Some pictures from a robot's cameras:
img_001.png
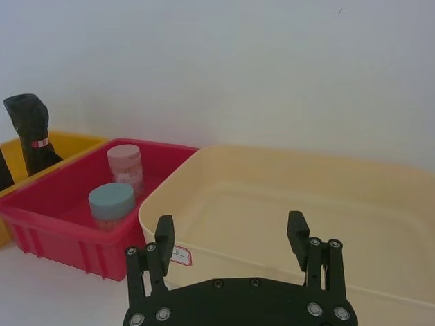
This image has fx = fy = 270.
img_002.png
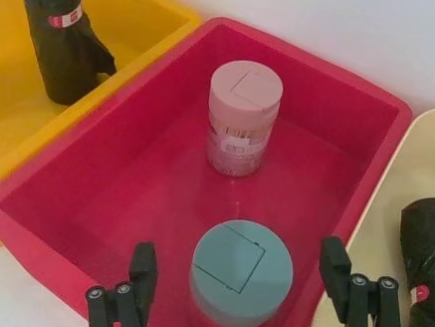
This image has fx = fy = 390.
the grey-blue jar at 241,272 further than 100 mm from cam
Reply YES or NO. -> YES
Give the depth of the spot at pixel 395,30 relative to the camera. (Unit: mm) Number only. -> 284
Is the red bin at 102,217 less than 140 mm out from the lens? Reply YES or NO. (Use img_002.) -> NO
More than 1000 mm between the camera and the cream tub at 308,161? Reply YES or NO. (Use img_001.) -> NO
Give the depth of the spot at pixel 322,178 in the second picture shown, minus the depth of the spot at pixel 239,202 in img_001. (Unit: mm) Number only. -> -121
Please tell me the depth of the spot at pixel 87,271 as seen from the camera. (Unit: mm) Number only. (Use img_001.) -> 314
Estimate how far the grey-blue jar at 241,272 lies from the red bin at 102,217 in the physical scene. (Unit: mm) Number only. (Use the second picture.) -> 140
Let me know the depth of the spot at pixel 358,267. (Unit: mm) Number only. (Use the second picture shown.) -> 283
